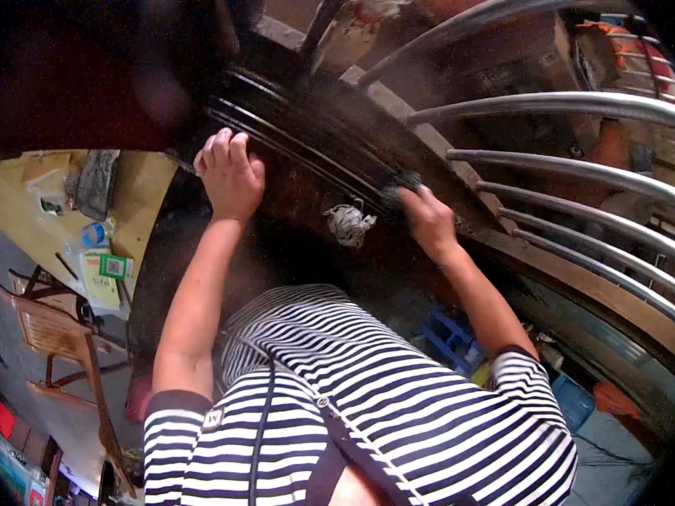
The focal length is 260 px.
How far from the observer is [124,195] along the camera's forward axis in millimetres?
565

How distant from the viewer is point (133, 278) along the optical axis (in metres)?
0.617

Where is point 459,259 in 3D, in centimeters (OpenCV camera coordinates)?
(19.4, 1.0, 38.2)

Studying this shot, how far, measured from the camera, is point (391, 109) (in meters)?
0.387

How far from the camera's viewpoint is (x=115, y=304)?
60.2 centimetres

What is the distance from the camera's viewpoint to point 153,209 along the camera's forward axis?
58.6 centimetres

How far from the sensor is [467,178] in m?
0.474

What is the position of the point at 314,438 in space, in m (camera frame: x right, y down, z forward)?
(-0.016, 0.138, 0.157)

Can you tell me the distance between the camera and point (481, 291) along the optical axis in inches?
13.94

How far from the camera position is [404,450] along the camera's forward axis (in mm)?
150

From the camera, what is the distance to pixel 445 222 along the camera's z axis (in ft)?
1.284

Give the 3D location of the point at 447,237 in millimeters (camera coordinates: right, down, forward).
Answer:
(176, -25, 390)
